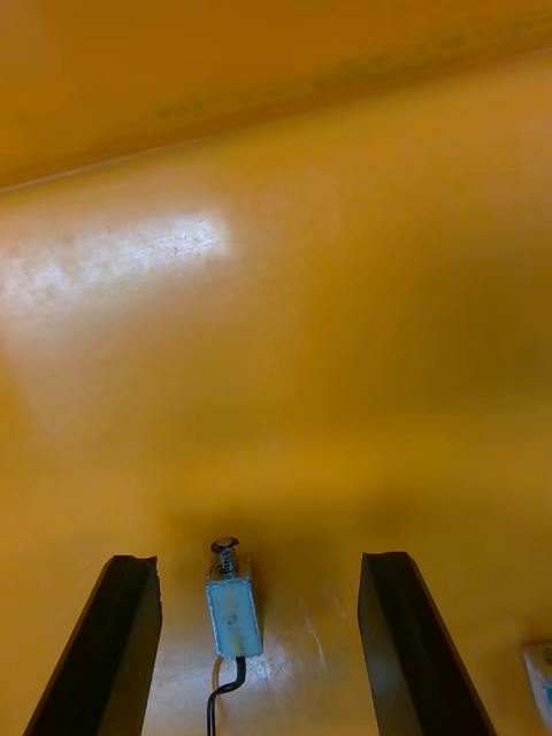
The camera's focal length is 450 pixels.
please estimate depth for the point at [317, 139]
(Unit: inches)
about 4.0 inches
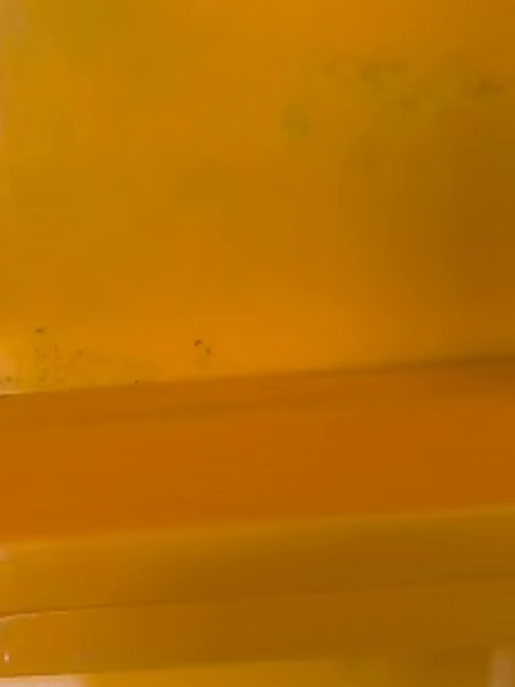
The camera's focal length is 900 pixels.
please estimate depth for the point at [170, 326]
(Unit: inches)
about 8.5 inches
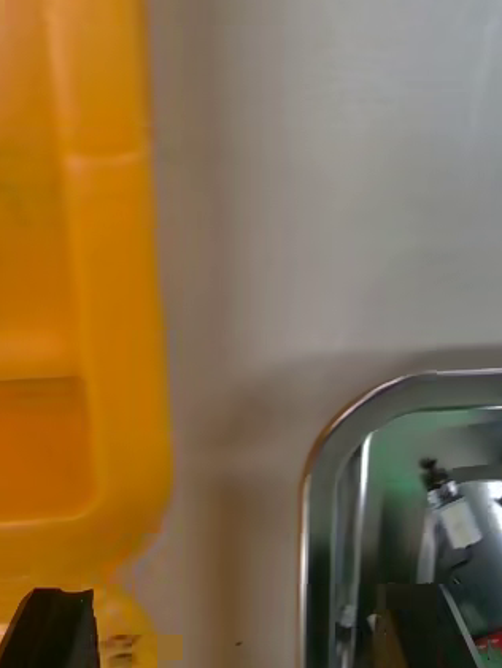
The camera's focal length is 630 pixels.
please estimate depth for the point at [254, 283]
(Unit: inches)
about 7.7 inches
